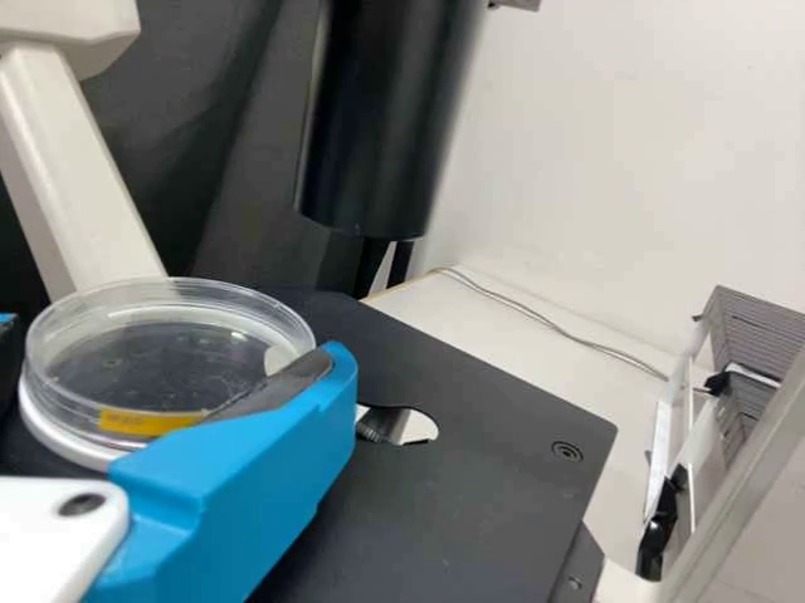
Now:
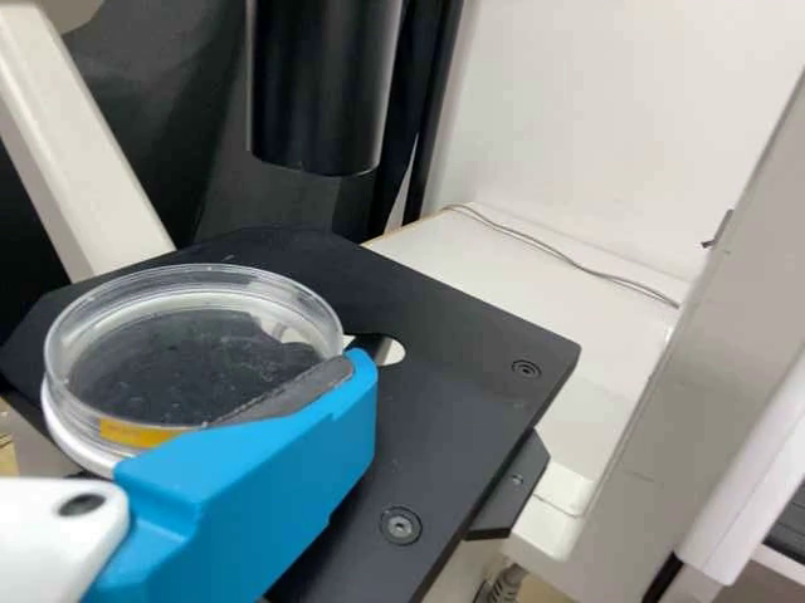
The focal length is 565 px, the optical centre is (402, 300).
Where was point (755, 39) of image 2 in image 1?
out of view
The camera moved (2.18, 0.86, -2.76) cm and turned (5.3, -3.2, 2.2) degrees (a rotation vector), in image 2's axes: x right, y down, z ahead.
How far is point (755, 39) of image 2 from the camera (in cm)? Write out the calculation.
Match in image 1: out of view, so can't triangulate
Depth ≈ 66.9 cm
